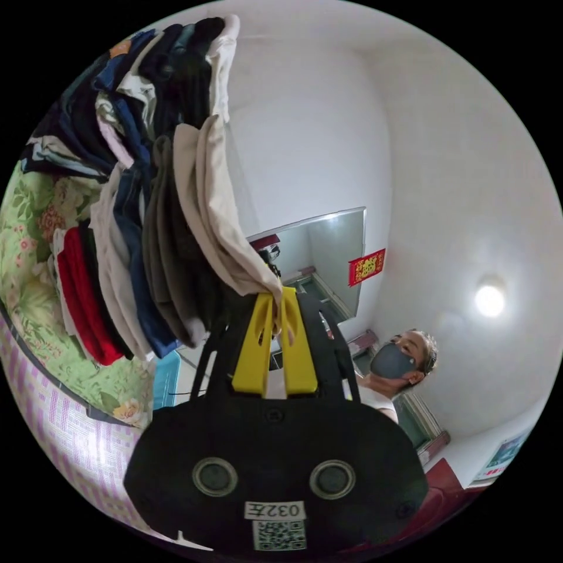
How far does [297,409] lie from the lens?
0.156ft

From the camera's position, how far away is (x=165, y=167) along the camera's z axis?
136mm

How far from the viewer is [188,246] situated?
0.160 m

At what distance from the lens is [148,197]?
0.149m

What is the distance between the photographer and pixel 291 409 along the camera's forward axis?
0.048 metres

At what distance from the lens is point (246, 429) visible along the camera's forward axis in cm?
4.1

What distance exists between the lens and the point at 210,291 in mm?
191
